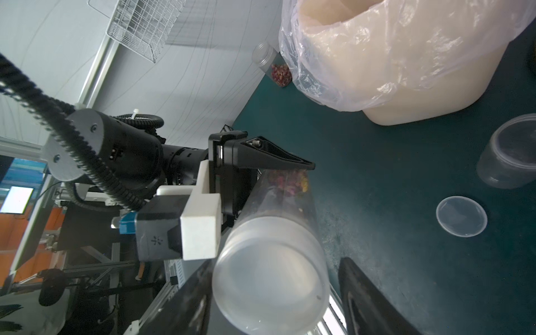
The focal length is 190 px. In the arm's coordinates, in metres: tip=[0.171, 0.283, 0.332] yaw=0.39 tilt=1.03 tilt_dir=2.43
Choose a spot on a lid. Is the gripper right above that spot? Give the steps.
Lid: at (462, 218)
Where the gripper would land: (275, 270)
Gap right in the picture ~ 0.112 m
Gap up in the picture ~ 0.051 m
Picture right, in the arm's axes = (cos(yaw), sin(yaw)) = (cos(0.39), sin(0.39)) = (0.925, 0.380)
Picture up, in the arm's axes = (-sin(yaw), cos(yaw)) = (-0.380, 0.925)
Move = gap right * picture right + gap up * picture up = 0.112 * (0.925, 0.380) + 0.051 * (-0.380, 0.925) = (0.084, 0.090) m
Target = tip + move = (0.171, 0.283) + (0.084, 0.090) = (0.255, 0.373) m
Distance to move = sqrt(0.084**2 + 0.090**2) = 0.123 m
Lined up (within 0.02 m)? 0.123 >= 0.02, so no
